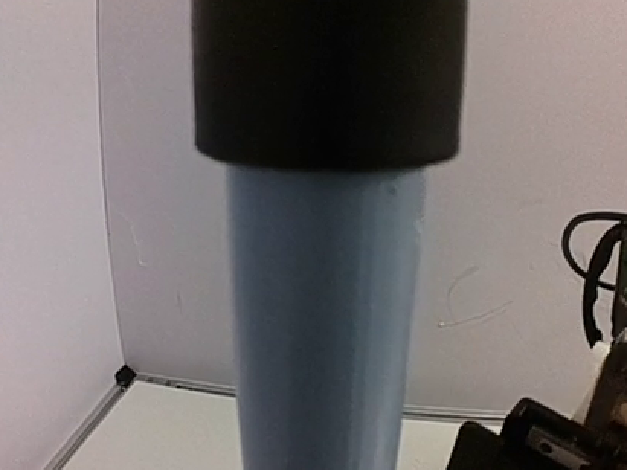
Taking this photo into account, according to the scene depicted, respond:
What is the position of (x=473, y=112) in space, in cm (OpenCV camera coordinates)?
(18.0, -14.0, 56.0)

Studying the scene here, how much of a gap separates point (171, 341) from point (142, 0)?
1.490 feet

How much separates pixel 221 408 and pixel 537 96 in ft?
1.777

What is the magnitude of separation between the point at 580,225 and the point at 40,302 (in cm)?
63.6

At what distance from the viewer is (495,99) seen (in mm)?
552

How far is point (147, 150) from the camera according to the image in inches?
24.67

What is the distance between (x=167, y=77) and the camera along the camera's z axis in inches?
23.48

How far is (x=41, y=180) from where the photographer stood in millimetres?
513

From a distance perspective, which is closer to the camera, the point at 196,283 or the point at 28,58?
the point at 28,58

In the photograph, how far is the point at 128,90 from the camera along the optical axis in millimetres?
607

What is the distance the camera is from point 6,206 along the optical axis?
45.5 cm

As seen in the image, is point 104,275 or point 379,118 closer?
point 379,118

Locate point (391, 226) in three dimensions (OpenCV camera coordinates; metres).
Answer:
(0.007, -0.001, 0.049)

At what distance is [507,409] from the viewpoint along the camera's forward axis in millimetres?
660

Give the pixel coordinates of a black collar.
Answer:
(333, 26)

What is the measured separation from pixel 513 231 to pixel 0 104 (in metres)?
0.576

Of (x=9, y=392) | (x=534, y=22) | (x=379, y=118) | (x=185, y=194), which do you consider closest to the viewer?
(x=379, y=118)

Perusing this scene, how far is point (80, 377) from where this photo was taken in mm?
597
